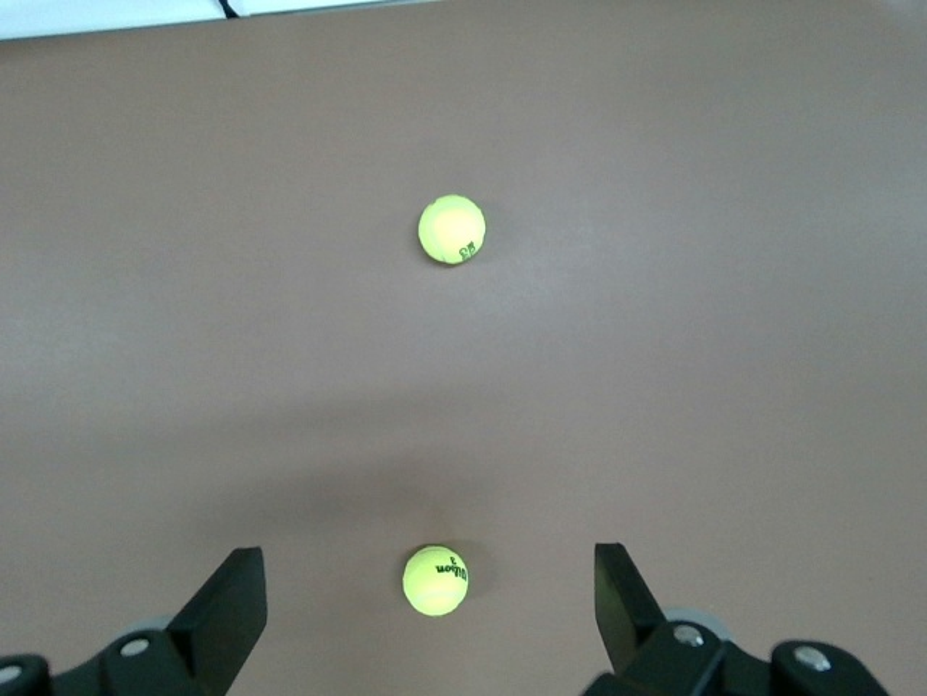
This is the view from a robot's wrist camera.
Q: how far away is the tennis ball seen at <436, 579> from the camera in this shot
Tell me briefly.
A: The camera is 55.4 cm from the tennis ball seen at <436, 579>.
Q: How much jaw opening does the tennis ball seen at <436, 579> require? Tell me briefly.
A: 6.5 cm or so.
